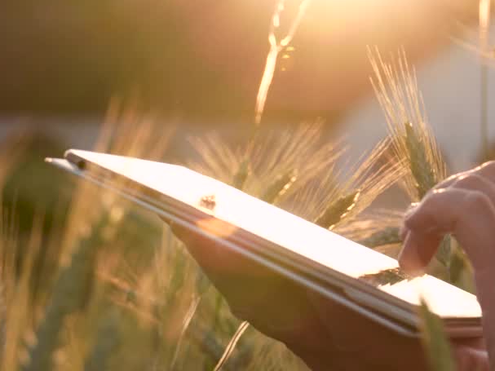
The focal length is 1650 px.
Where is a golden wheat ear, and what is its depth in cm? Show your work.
Location: (407, 122)
Edge pixels: (377, 50), (428, 191)
Span in pixels = sqrt((428 - 377)**2 + (191 - 50)**2) = 150 px
Real span ~ 8.7 cm
Distance from the camera = focal length * real span / span in pixels = 1650 * 8.7 / 150 = 95.7 cm
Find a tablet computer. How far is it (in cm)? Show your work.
Location: (280, 244)
Edge pixels: (49, 159), (481, 329)
Span in pixels = sqrt((481 - 49)**2 + (329 - 159)**2) = 464 px
Real span ~ 22.4 cm
Distance from the camera = focal length * real span / span in pixels = 1650 * 22.4 / 464 = 79.7 cm
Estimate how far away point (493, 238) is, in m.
0.772
